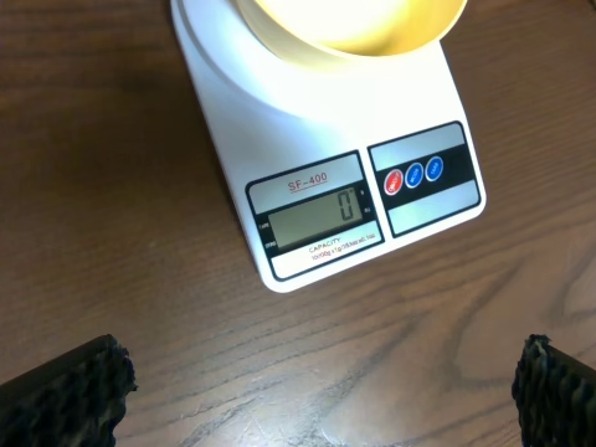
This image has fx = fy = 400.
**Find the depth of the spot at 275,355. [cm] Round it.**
23 cm.

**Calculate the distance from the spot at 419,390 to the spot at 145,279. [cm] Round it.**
17 cm.

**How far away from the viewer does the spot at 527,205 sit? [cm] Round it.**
28 cm.

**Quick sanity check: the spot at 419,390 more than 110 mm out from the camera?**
Yes.

